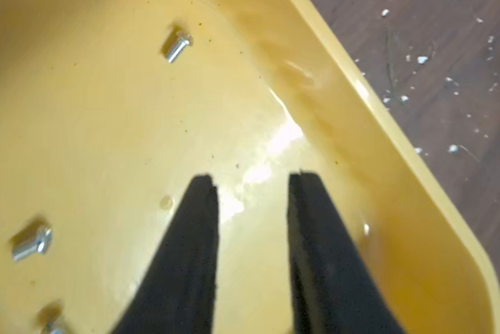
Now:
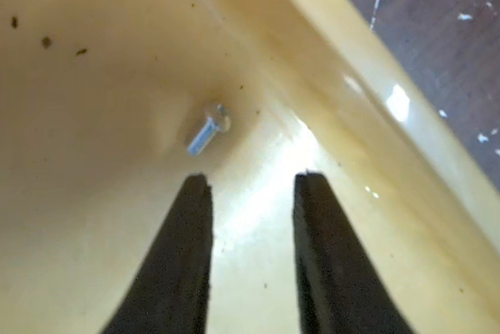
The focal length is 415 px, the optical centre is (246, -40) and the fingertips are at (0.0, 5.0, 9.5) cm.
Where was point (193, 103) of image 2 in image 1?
[171, 31]
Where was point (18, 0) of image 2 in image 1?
out of view
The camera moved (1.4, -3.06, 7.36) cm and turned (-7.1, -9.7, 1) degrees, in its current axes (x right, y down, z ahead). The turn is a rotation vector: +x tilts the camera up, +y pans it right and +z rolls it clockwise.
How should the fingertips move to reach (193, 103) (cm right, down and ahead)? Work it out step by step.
In image 1: (171, 31)
Lens distortion: small
Corrected for the turn = (171, 31) rotated by (7.1, 9.7, -1) degrees = (243, -21)
Shift in y = -21 - 103 = -124 px
Pixels from centre = -21 - (-40) = 19 px
Depth = (focal length * move down - pixels from centre * move ahead) / shift = (415 * (-3.06) - 19 * 7.36) / (-124) = (-1269.9 - 139.84) / (-124) = -1409.74 / (-124) = 11.4 cm
Right of the camera ≈ -1.5 cm
Down from the camera ≈ 3.7 cm
From the fingertips = (right, down, depth) - fingertips = (-1.5, 3.7, 11.4) - (0.0, 5.0, 9.5) = (-1.5, -1.3, 1.9) cm
If I closed now, would that point be between the fingertips? no
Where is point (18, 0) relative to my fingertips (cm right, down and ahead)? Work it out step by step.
In image 1: out of view, so can't triangulate
Estimated depth ≈ 10.7 cm
Right of the camera = (x - centre x) * depth / focal length = (18 - 246) * 10.7 / 415 = -5.9 cm
Down from the camera = (y - centre y) * depth / focal length = (0 - (-40)) * 10.7 / 415 = 1.0 cm
From the fingertips = (right, down, depth) - fingertips = (-5.9, 1.0, 10.7) - (0.0, 5.0, 9.5) = (-5.9, -4.0, 1.2) cm
If I closed now, would that point be between the fingertips? no
